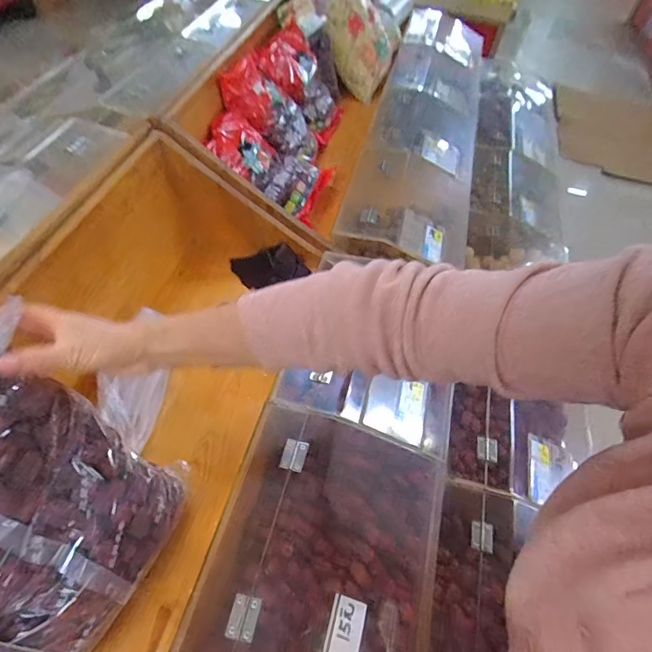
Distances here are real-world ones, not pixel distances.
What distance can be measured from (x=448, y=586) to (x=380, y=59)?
1253 millimetres

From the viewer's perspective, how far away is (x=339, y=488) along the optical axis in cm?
60.2

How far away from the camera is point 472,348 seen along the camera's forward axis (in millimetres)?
289

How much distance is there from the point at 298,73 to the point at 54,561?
0.975 meters

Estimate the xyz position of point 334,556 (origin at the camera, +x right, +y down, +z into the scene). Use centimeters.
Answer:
(1.1, 30.6, 55.2)

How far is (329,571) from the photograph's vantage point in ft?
1.774

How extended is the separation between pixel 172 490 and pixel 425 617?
0.347 m

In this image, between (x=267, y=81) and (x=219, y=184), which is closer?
(x=219, y=184)

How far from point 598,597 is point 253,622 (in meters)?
0.343

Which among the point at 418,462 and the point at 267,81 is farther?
the point at 267,81

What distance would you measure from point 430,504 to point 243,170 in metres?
0.646

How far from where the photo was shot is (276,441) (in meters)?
0.684

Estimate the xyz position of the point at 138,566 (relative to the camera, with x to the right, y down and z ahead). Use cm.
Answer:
(-19.2, 24.6, 42.4)

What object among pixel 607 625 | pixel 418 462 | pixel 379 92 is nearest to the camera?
pixel 607 625

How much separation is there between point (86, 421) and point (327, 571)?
0.352 meters

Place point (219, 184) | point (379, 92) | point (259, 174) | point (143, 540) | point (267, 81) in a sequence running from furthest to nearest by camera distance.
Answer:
1. point (379, 92)
2. point (267, 81)
3. point (259, 174)
4. point (219, 184)
5. point (143, 540)

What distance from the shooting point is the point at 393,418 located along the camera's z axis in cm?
58.9

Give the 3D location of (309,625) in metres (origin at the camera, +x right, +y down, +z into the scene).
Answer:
(-0.020, 0.365, 0.506)

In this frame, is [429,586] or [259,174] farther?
[259,174]

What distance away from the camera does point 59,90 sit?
1.130 m

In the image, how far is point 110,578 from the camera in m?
0.392

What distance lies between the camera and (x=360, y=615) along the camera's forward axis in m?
0.443

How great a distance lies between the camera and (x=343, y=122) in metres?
1.072
